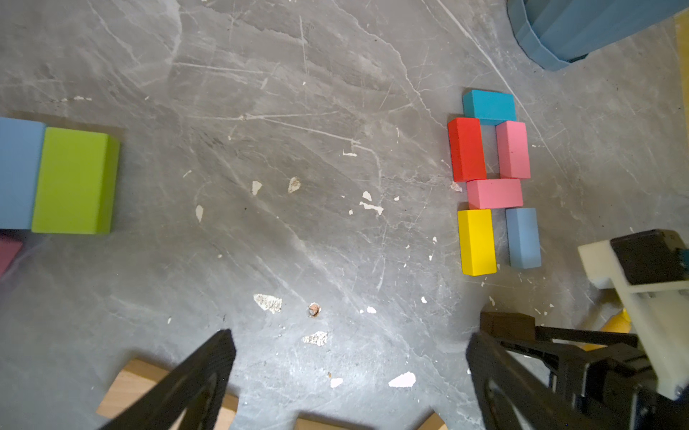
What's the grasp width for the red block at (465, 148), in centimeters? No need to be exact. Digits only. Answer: 3
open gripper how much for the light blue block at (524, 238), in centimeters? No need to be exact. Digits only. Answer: 3
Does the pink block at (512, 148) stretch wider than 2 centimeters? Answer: Yes.
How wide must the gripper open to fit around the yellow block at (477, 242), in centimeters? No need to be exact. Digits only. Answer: 3
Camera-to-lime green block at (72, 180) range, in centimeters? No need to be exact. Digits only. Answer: 15
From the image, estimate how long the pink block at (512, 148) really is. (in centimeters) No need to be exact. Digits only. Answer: 6
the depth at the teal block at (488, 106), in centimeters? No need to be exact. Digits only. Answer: 26
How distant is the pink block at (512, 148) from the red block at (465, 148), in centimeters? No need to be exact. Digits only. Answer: 7
